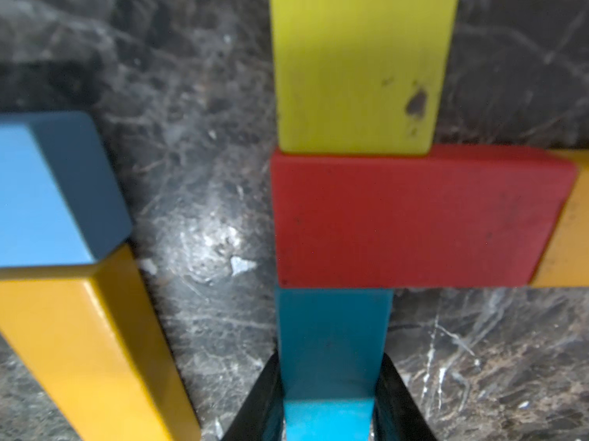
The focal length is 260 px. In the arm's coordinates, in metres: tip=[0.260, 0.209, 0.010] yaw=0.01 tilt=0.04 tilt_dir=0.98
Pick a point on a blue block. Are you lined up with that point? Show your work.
Blue block: at (332, 325)
Going straight down, the gripper lands at: (328, 361)
Offset right in the picture ≈ 0.001 m
Offset up in the picture ≈ 0.030 m
Picture right, in the arm's axes = (cos(yaw), sin(yaw)) = (cos(0.01), sin(0.01)) = (1.000, 0.010)
Picture up, in the arm's axes = (-sin(yaw), cos(yaw)) = (-0.010, 1.000)
Move = offset right × picture right + offset up × picture up = 0.001 × (1.000, 0.010) + 0.030 × (-0.010, 1.000) = (0.001, 0.030) m
Target = tip + move = (0.260, 0.209) + (0.001, 0.030) = (0.261, 0.239) m
Distance to move = √(0.001² + 0.030²) = 0.030 m
Lined up (within 0.02 m)? 0.030 ≥ 0.02, so no
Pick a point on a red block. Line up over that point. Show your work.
Red block: at (413, 215)
Going straight down, the gripper lands at: (328, 361)
Offset right in the picture ≈ 0.018 m
Offset up in the picture ≈ 0.062 m
Picture right, in the arm's axes = (cos(yaw), sin(yaw)) = (cos(0.01), sin(0.01)) = (1.000, 0.010)
Picture up, in the arm's axes = (-sin(yaw), cos(yaw)) = (-0.010, 1.000)
Move = offset right × picture right + offset up × picture up = 0.018 × (1.000, 0.010) + 0.062 × (-0.010, 1.000) = (0.017, 0.062) m
Target = tip + move = (0.260, 0.209) + (0.017, 0.062) = (0.277, 0.271) m
Distance to move = √(0.017² + 0.062²) = 0.064 m
Already lined up (within 0.02 m)? 0.064 ≥ 0.02, so no
